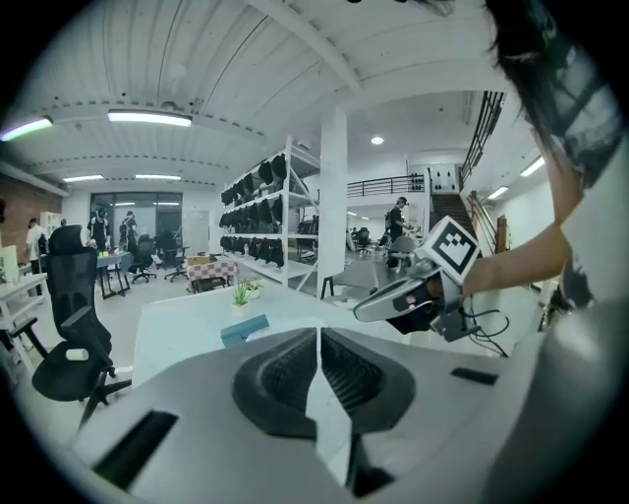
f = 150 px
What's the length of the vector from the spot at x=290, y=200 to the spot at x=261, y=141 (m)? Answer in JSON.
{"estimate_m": 1.84}
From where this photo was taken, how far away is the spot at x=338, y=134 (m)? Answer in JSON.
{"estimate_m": 1.46}
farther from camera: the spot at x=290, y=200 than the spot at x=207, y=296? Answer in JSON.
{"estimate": true}
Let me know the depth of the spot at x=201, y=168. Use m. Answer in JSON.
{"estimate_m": 3.18}
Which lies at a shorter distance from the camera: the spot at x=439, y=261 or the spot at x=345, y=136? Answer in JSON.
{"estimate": "spot at x=439, y=261"}
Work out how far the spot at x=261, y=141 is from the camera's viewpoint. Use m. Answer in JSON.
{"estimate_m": 2.34}
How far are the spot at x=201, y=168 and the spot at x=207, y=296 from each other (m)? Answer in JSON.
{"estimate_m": 4.51}
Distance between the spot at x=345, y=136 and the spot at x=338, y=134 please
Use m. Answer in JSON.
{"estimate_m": 0.16}
